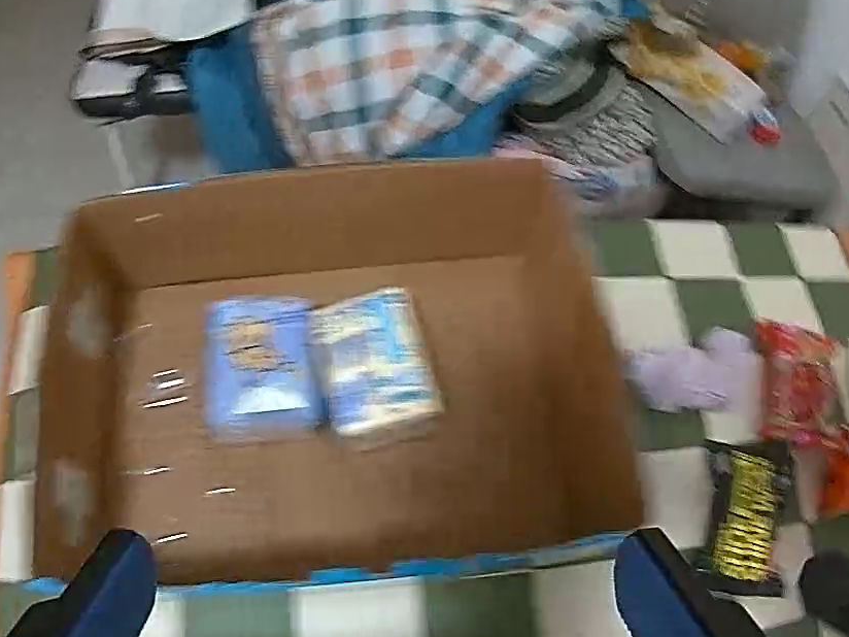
In terms of the image's left and right, which way does the blue pack at (x=257, y=374) go to reach the open cardboard box at (x=583, y=315)?
[1] left [2] right
-> 2
width of the yellow-blue pack at (x=379, y=363) more than 40 mm?
[1] Yes [2] No
-> 1
To get to the open cardboard box at (x=583, y=315) in this view, which way must the yellow-blue pack at (x=379, y=363) slide, left or right?
[1] right [2] left
-> 1
The yellow-blue pack at (x=379, y=363): which way does the lilac cloth at (x=698, y=371) have to move to get there, right or left?
[1] left [2] right
-> 1
